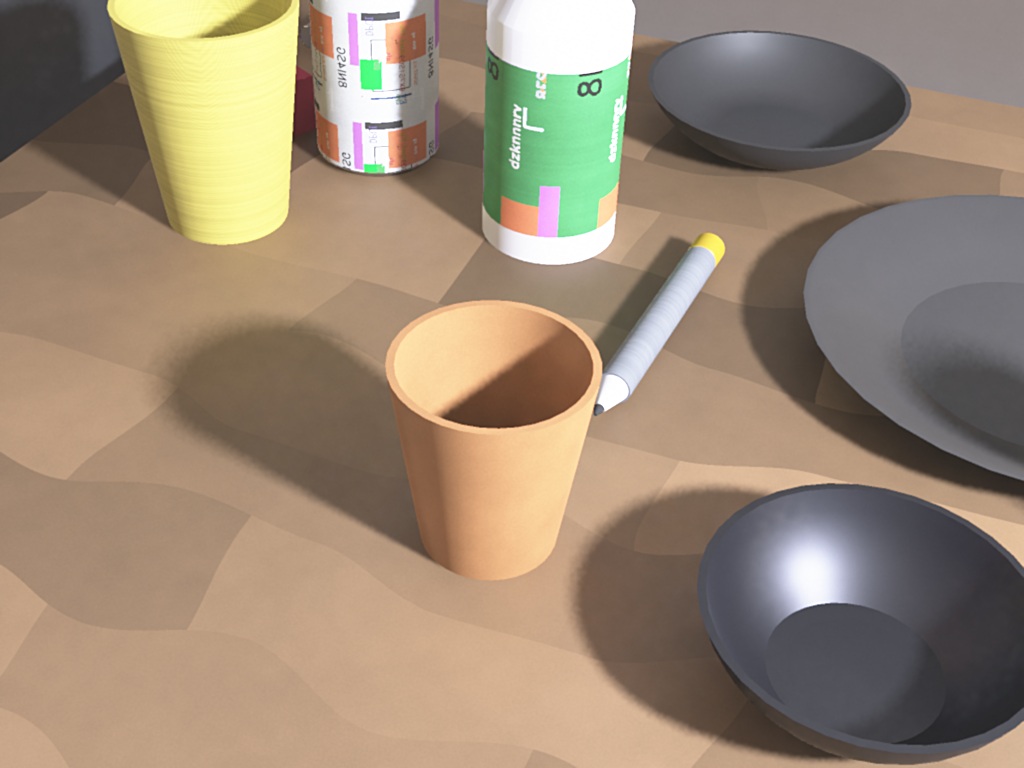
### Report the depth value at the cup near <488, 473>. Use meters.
0.454 m.

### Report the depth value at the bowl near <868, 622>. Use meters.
0.484 m.

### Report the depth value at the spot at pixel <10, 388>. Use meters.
0.576 m.

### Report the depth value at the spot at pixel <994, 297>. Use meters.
0.646 m.

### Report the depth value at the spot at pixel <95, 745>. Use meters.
0.438 m.

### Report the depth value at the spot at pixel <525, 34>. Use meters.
0.592 m.

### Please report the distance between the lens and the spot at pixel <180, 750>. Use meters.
0.437 m.

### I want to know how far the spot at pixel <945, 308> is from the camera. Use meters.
0.638 m.

